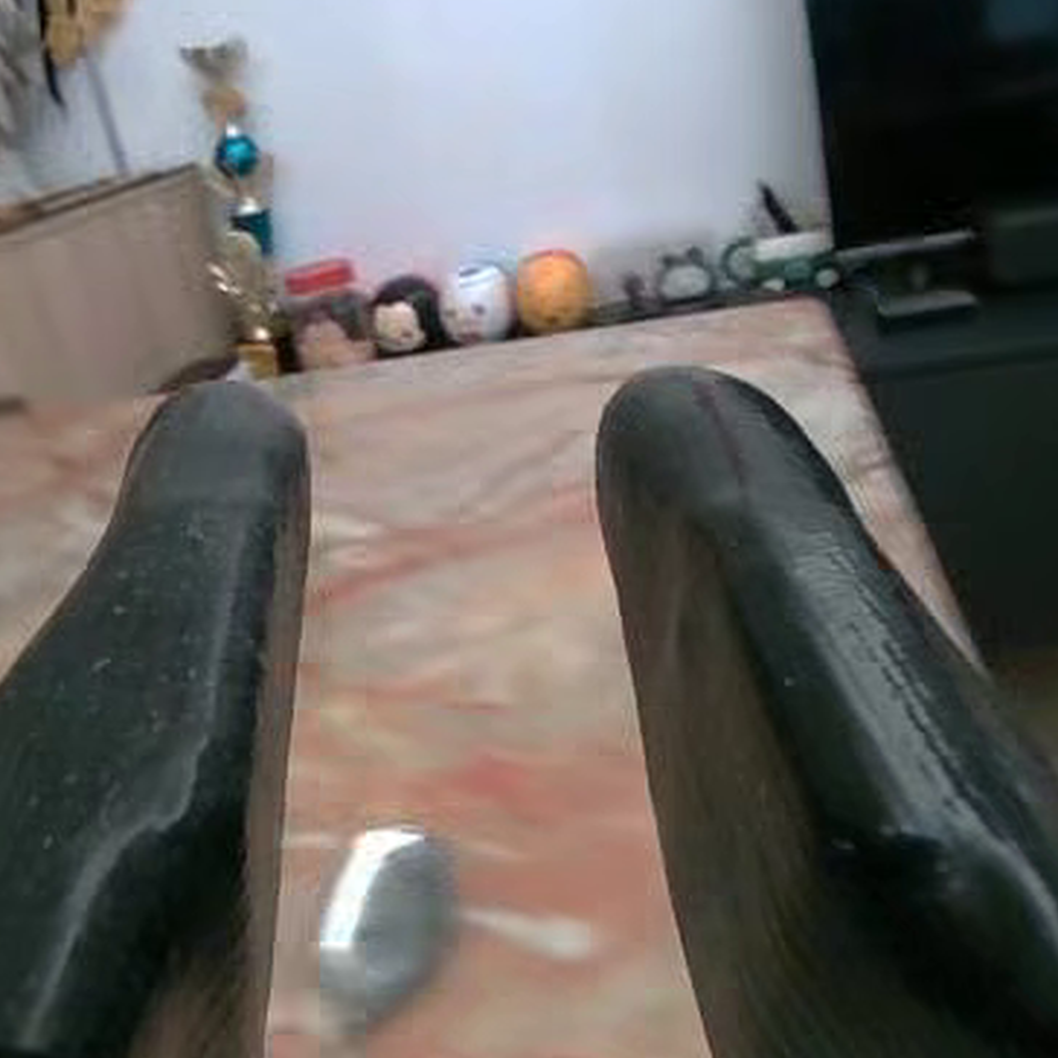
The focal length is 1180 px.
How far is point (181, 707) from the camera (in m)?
0.061
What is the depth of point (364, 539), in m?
0.625
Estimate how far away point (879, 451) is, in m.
0.587
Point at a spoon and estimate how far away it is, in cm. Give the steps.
Position in the image: (382, 925)
Opposite edges: (318, 953), (443, 953)
Apparent span = 443 - 318 = 125 px
Physical span ≈ 3.4 cm
Depth = focal length × physical span / apparent span = 1180 × 3.4 / 125 = 32.1 cm
